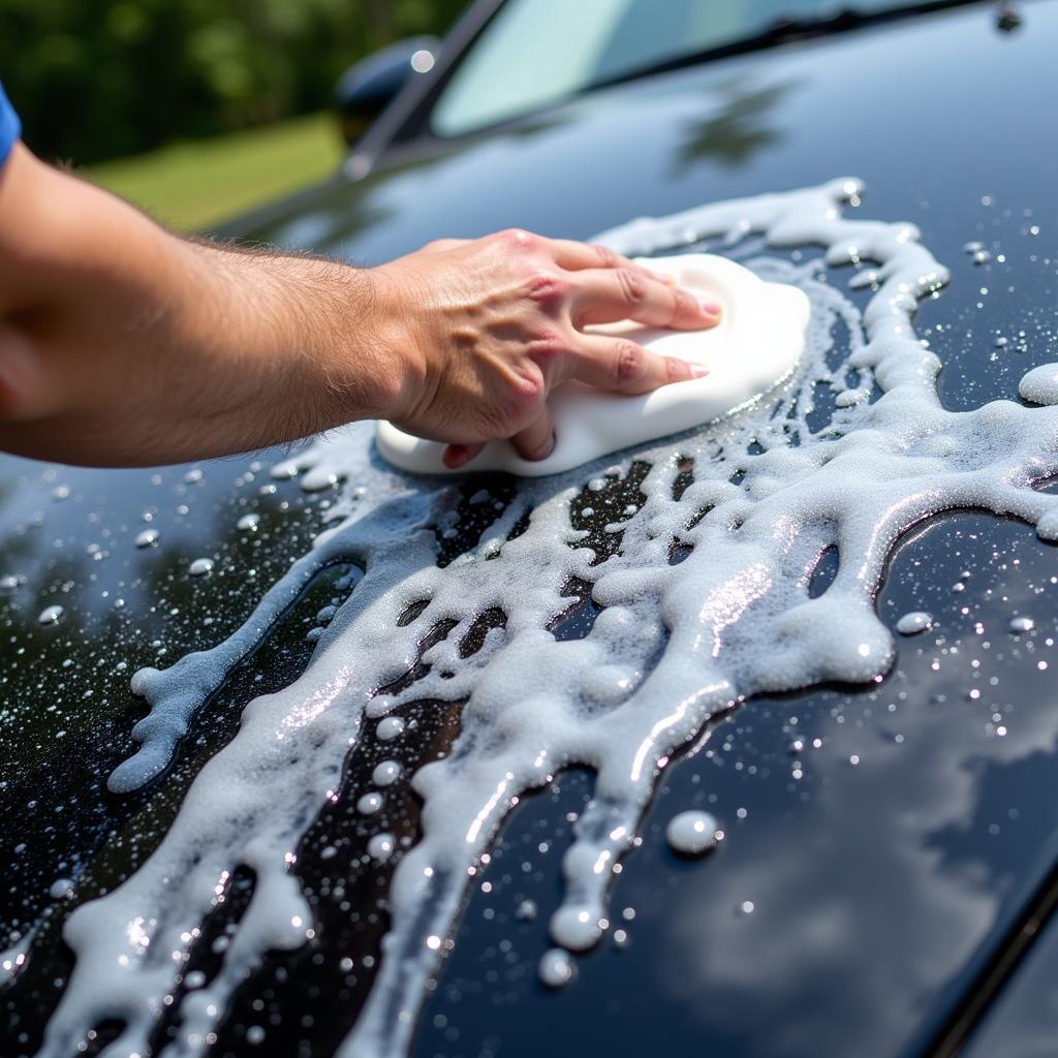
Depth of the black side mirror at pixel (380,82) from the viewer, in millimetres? Somewhere near 2979 millimetres.
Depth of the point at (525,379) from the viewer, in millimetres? Somewhere near 1712 millimetres.
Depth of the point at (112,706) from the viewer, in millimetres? Somewhere near 1615 millimetres.
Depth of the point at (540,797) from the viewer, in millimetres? Somewhere near 1378 millimetres.
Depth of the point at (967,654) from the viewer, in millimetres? Somewhere near 1355 millimetres.
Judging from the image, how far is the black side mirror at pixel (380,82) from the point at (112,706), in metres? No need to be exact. Straight line: 1.64 metres.
